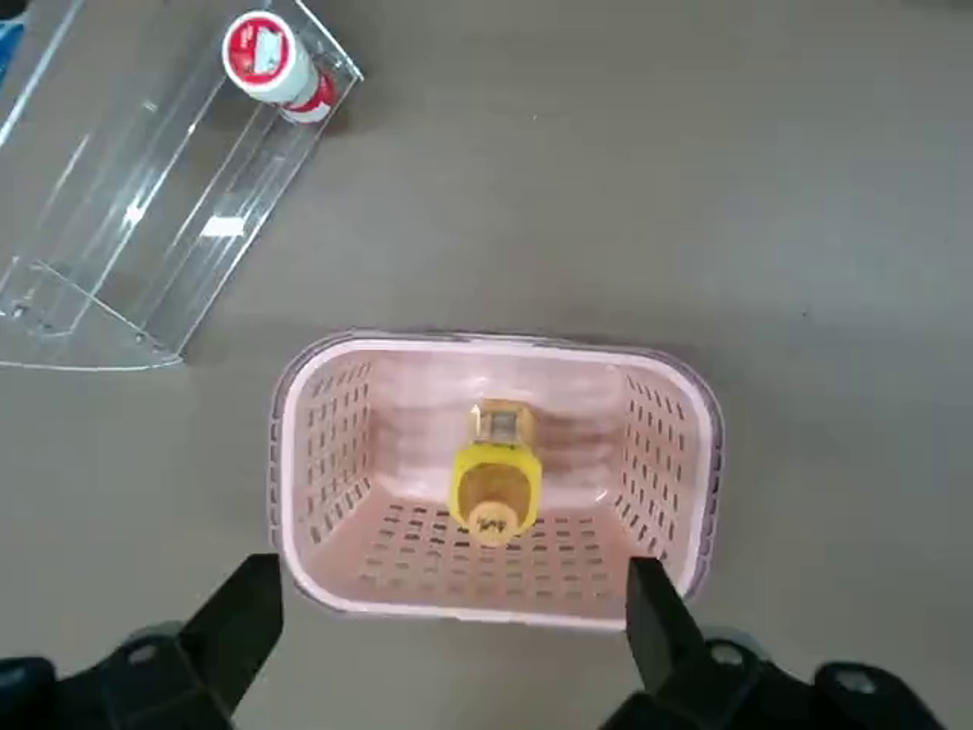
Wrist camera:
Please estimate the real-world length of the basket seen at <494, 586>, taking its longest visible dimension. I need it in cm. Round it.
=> It comes to about 30 centimeters.
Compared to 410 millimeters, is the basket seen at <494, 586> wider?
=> no
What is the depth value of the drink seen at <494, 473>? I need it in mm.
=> The depth is 377 millimeters.
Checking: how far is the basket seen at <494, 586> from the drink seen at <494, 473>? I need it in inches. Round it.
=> Approximately 5 inches.
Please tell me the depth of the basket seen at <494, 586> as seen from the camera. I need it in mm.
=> 445 millimeters or so.
